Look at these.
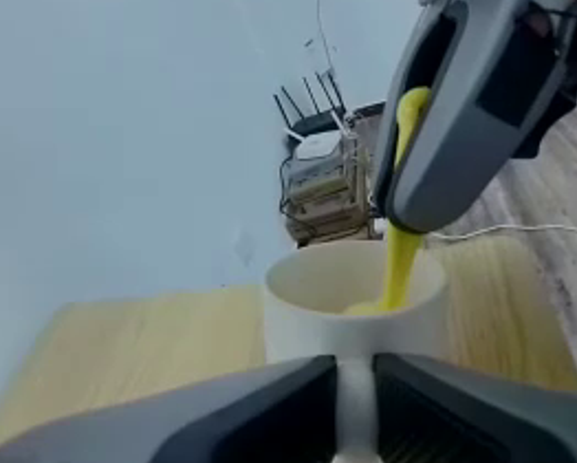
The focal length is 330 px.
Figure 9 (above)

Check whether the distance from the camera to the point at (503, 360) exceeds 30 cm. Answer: no
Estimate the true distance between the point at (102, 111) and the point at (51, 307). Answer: 37.7 cm
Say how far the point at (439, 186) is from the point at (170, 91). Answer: 86.2 cm
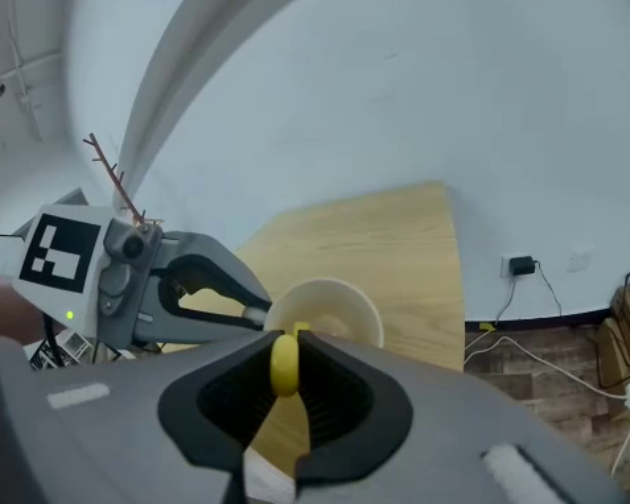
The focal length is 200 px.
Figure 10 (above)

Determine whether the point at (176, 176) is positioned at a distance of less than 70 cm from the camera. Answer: no
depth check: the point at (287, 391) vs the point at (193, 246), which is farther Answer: the point at (193, 246)
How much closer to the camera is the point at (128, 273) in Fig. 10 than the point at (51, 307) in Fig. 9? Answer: 37.2 cm
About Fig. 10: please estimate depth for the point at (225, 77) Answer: 47.9 cm
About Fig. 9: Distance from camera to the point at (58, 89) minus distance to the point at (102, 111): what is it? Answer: -9.2 cm
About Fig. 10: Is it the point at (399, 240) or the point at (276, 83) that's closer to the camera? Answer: the point at (399, 240)
